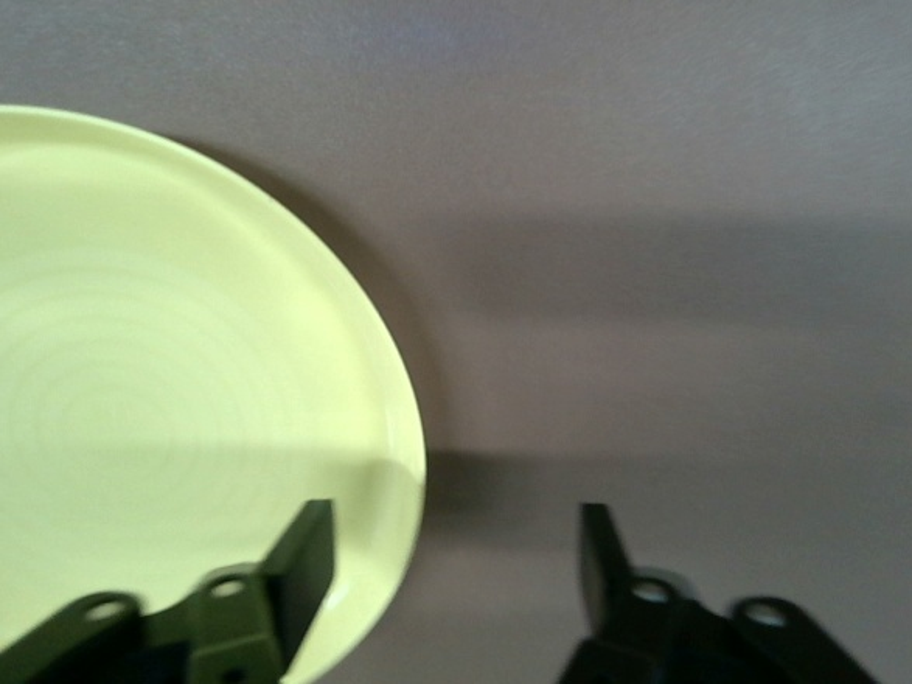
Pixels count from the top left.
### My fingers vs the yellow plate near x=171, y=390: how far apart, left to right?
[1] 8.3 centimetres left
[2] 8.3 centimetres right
1

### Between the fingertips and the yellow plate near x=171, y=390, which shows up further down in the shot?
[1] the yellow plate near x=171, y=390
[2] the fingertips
2

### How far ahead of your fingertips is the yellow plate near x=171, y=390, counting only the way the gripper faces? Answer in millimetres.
11 millimetres

